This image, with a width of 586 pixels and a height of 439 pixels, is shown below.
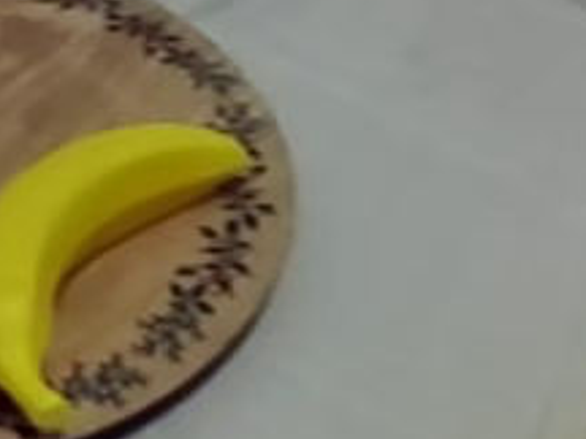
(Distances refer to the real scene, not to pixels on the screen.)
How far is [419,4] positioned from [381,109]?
11.7 cm

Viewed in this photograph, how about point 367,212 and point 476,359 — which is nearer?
point 476,359

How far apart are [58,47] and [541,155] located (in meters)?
0.230

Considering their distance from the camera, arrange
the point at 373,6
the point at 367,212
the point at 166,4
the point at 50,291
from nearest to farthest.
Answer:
the point at 50,291
the point at 367,212
the point at 166,4
the point at 373,6

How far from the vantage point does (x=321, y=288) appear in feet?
1.282

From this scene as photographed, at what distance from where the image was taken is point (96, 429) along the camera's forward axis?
30.3cm

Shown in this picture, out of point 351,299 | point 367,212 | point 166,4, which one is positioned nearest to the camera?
point 351,299

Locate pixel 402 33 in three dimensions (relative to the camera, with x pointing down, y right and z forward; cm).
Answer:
(-9.8, 5.8, 54.7)

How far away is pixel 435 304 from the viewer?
40.1 centimetres

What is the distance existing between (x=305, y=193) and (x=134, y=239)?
3.38 inches

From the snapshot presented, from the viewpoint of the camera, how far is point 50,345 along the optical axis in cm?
32.7

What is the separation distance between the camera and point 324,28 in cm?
53.2

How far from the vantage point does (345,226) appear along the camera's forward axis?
1.380 ft

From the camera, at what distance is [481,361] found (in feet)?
1.264

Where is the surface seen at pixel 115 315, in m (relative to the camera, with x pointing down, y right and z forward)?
(0.031, -0.058, 0.341)

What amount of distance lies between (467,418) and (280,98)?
0.592 feet

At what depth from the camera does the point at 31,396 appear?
28.4cm

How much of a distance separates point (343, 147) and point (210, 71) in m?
0.066

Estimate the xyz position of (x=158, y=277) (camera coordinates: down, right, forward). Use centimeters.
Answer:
(2.0, -4.6, 35.9)

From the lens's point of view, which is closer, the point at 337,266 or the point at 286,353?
the point at 286,353

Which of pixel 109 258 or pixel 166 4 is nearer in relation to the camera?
pixel 109 258

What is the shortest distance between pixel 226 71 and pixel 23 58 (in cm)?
8.9

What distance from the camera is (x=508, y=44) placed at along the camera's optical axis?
57.3 cm
